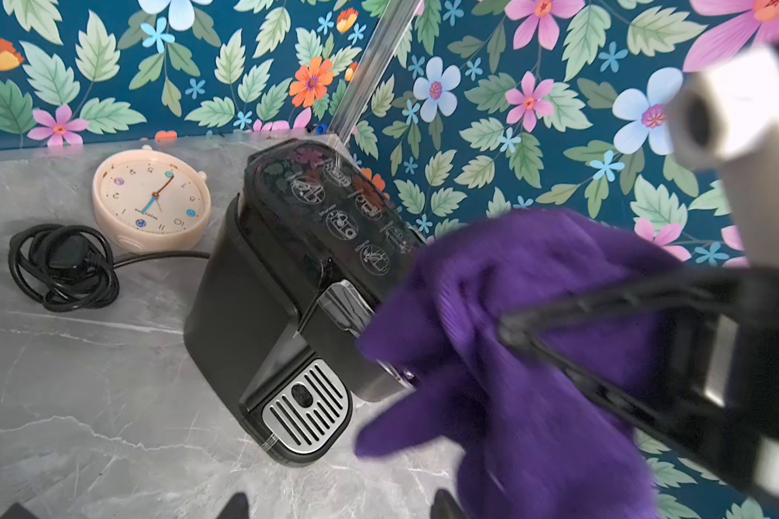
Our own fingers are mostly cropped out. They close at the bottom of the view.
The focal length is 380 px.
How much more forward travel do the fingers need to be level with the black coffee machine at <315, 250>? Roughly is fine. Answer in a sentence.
The remaining forward travel before the fingers are even with the black coffee machine at <315, 250> is 16 cm.

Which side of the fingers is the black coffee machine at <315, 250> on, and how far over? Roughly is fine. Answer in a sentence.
Compared with the fingertips, the black coffee machine at <315, 250> sits off to the side by 2 cm to the left.

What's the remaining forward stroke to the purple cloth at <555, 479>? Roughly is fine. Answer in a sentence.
The gripper's remaining advance to be level with the purple cloth at <555, 479> is 2 cm.

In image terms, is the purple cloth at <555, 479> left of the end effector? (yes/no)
No

